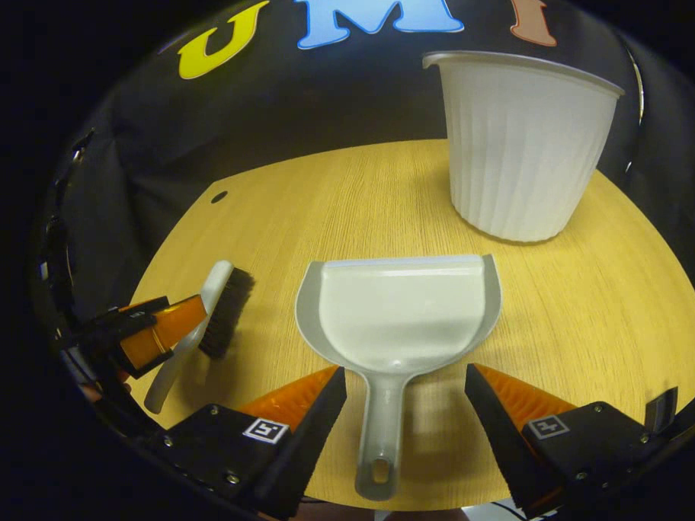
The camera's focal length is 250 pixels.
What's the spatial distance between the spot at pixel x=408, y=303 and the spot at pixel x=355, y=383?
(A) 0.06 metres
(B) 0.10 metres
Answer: (B)
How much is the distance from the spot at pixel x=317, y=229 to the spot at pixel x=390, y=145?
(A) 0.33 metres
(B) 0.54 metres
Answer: (A)
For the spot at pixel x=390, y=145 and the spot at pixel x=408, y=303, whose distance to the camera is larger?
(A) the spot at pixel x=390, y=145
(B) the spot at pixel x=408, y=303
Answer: (A)
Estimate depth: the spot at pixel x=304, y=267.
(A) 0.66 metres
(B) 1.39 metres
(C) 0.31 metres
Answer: (C)
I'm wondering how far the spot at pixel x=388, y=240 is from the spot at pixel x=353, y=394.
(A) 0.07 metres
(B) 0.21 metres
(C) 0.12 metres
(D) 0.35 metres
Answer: (B)
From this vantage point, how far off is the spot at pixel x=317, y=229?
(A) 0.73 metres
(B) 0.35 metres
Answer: (B)
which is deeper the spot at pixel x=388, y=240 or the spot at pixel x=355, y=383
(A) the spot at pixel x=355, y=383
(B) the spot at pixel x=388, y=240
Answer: (B)
